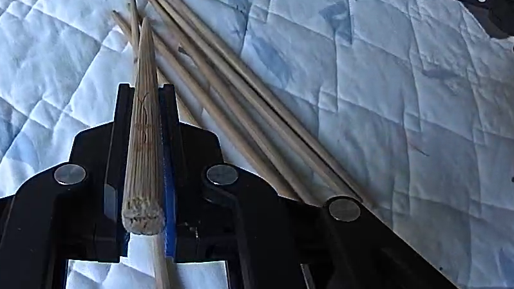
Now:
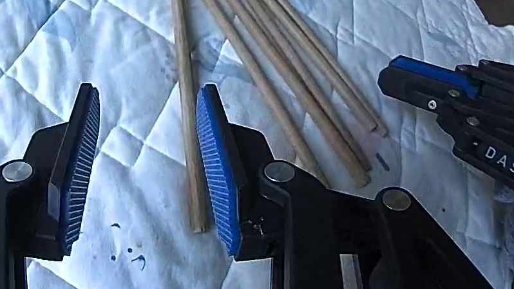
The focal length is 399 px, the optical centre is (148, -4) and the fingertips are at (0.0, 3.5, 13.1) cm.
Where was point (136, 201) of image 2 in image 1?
out of view
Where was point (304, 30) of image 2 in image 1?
[279, 112]
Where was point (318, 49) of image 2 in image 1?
[295, 131]
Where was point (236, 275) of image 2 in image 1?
out of view
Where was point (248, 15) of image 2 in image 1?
[217, 107]
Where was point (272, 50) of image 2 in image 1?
[244, 144]
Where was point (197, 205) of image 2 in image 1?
out of view
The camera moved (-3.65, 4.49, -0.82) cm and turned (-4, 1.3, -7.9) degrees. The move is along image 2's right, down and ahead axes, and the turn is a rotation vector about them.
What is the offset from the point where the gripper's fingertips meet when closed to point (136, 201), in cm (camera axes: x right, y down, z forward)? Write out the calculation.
Same point in image 1: out of view, so can't triangulate
Depth by eye ≈ 15.9 cm
Right of the camera ≈ -0.5 cm
Down from the camera ≈ 9.1 cm
Offset = (right, down, depth) - fingertips = (-0.5, 9.1, 15.9) - (0.0, 3.5, 13.1) = (-0.5, 5.6, 2.8) cm
Between the fingers? no
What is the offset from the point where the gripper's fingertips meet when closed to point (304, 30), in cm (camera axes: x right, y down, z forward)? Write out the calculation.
Same point in image 1: (279, 112)
Lens distortion: too large to triangulate
Depth by eye ≈ 25.4 cm
Right of the camera ≈ 10.6 cm
Down from the camera ≈ 2.3 cm
Offset = (right, down, depth) - fingertips = (10.6, 2.3, 25.4) - (0.0, 3.5, 13.1) = (10.6, -1.2, 12.3) cm
Between the fingers? no
